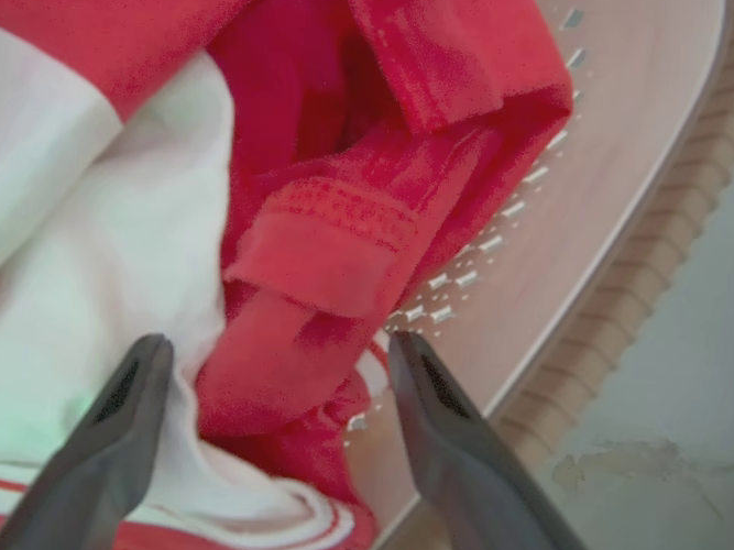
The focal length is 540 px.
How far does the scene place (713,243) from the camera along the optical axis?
1.050 feet

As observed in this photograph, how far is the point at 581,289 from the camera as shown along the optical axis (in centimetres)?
11.4

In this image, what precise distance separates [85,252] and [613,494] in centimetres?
28.3

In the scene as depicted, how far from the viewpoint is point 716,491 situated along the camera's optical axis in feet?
1.00

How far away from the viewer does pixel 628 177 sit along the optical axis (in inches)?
4.93

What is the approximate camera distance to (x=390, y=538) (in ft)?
0.33

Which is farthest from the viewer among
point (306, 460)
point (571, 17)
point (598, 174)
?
point (571, 17)

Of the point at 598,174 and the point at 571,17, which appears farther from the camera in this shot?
the point at 571,17

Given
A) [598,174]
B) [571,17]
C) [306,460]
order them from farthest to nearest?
[571,17] → [598,174] → [306,460]

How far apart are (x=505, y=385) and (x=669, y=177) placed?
2.03 inches

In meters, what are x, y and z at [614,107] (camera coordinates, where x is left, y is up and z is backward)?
(-0.058, 0.040, -0.141)

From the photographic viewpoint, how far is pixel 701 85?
0.12m

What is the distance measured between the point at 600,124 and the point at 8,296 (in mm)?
139

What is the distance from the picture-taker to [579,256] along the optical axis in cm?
12.1

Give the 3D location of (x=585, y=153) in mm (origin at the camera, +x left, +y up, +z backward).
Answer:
(-51, 29, -140)

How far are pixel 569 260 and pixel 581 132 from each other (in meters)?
0.04

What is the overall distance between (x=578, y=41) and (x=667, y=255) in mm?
79

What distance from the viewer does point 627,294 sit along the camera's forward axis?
105 mm

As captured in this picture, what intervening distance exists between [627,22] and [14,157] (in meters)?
0.14

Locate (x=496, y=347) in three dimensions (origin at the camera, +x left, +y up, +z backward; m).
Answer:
(-0.027, -0.016, -0.120)

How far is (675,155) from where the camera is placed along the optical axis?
0.12 meters
